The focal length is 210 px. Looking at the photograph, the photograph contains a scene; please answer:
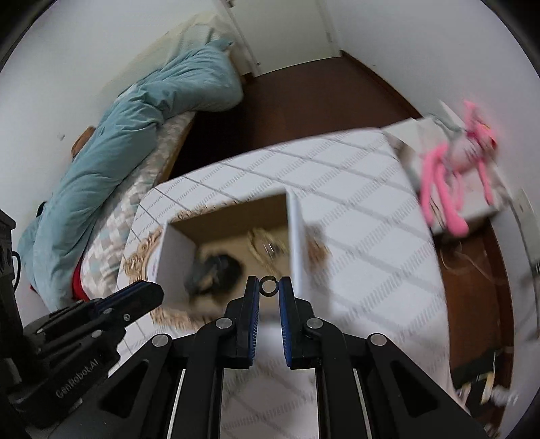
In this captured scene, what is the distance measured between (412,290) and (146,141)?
730 mm

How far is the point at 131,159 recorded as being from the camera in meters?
0.493

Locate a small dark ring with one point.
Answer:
(268, 287)

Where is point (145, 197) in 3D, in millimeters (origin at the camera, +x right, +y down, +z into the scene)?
(-318, -84, 468)

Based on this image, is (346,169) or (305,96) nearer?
(346,169)

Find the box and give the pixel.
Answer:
(176,257)

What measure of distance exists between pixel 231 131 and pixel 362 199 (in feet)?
4.158

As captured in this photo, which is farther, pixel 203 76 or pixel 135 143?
pixel 203 76

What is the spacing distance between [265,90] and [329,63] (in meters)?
0.725

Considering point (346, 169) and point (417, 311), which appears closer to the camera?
point (417, 311)

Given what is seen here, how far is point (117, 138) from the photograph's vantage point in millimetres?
436

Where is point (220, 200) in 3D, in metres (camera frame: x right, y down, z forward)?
(-0.083, -0.051, 0.352)

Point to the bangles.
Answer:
(267, 246)

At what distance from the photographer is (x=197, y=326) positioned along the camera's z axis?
0.257 m

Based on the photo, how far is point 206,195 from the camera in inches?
14.64

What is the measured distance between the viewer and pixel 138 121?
19.15 inches

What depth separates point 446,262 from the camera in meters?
0.510

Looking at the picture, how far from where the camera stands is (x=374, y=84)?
107.8cm

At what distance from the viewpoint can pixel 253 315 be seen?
88mm

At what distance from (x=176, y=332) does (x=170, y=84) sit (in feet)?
2.716
